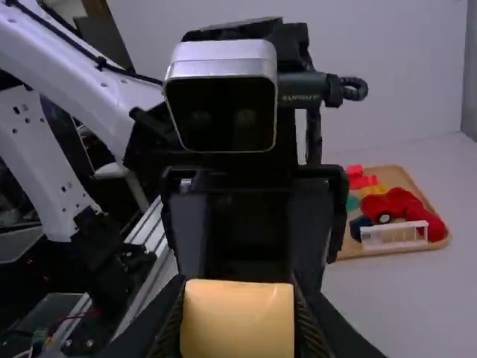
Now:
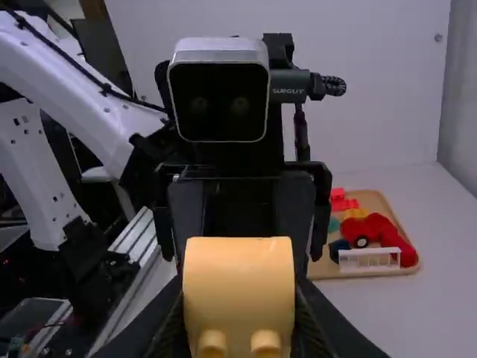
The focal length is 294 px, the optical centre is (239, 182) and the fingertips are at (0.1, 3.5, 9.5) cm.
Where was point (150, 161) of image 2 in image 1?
[151, 134]
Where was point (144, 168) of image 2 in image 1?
[146, 144]
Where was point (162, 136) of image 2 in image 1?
[163, 111]
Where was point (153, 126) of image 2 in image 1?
[154, 99]
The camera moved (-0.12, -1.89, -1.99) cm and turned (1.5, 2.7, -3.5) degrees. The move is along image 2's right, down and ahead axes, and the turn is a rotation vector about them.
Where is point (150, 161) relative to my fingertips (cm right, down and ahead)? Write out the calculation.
Match in image 1: (151, 134)
Lens distortion: small
Corrected for the turn = (151, 134) rotated by (-1.5, -2.7, 3.5) degrees = (139, 135)
Parallax in y = 135 - 161 = -26 px
Pixels from centre = 135 - 182 = -47 px
Depth = (focal length × move down - pixels from centre × move ahead) / parallax = (294 × (-1.89) - (-47) × (-1.99)) / (-26) = (-555.66 - 93.53) / (-26) = -649.19 / (-26) = 25.0 cm
Right of the camera = (x - centre x) × depth / focal length = (150 - 239) × 25.0 / 294 = -7.6 cm
Down from the camera = (y - centre y) × depth / focal length = (161 - 182) × 25.0 / 294 = -1.8 cm
Offset = (right, down, depth) - fingertips = (-7.6, -1.8, 25.0) - (0.1, 3.5, 9.5) = (-7.7, -5.3, 15.5) cm
Between the fingers? no
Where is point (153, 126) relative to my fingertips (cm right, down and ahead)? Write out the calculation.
Match in image 1: (154, 99)
Lens distortion: small
Corrected for the turn = (154, 99) rotated by (-1.5, -2.7, 3.5) degrees = (145, 101)
Parallax in y = 101 - 126 = -25 px
Pixels from centre = 101 - 182 = -81 px
Depth = (focal length × move down - pixels from centre × move ahead) / parallax = (294 × (-1.89) - (-81) × (-1.99)) / (-25) = (-555.66 - 161.19) / (-25) = -716.85 / (-25) = 28.7 cm
Right of the camera = (x - centre x) × depth / focal length = (153 - 239) × 28.7 / 294 = -8.4 cm
Down from the camera = (y - centre y) × depth / focal length = (126 - 182) × 28.7 / 294 = -5.5 cm
Offset = (right, down, depth) - fingertips = (-8.4, -5.5, 28.7) - (0.1, 3.5, 9.5) = (-8.5, -9.0, 19.2) cm
Between the fingers? no
